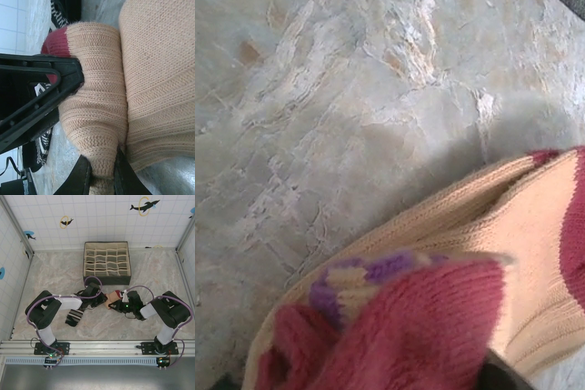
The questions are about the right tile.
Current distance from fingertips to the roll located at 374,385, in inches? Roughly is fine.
approx. 1 in
